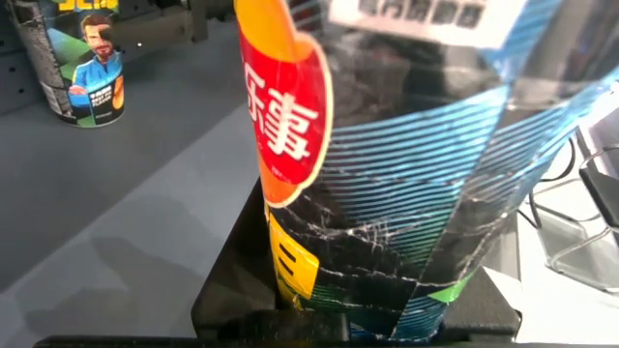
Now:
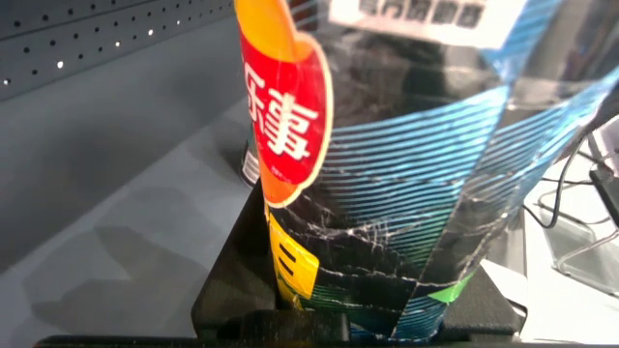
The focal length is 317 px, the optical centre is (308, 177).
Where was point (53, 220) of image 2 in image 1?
[49, 233]
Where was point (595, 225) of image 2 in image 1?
[586, 222]
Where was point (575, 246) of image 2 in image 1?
[568, 243]
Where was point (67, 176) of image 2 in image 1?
[62, 188]
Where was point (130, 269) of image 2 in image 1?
[127, 280]
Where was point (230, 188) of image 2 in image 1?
[226, 196]
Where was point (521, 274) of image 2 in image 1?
[512, 276]
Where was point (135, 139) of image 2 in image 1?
[130, 149]
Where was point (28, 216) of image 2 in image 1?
[23, 229]
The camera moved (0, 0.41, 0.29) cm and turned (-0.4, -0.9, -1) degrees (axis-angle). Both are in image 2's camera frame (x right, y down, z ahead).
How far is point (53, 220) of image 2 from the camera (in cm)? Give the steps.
Same point in image 1: (49, 233)
Lens distortion: small
With the camera's turn undone = (49, 233) rotated by (0.4, 0.9, 1) degrees = (57, 226)
Parallax in y = 226 - 220 = 6 px, too small to triangulate
Estimated depth ≈ 23.5 cm
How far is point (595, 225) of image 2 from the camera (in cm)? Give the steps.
Same point in image 1: (586, 222)
Lens distortion: small
With the camera's turn undone = (586, 222) rotated by (0.4, 0.9, 1) degrees = (594, 225)
Parallax in x = 594 - 595 = -1 px, too small to triangulate
Estimated depth ≈ 136.2 cm
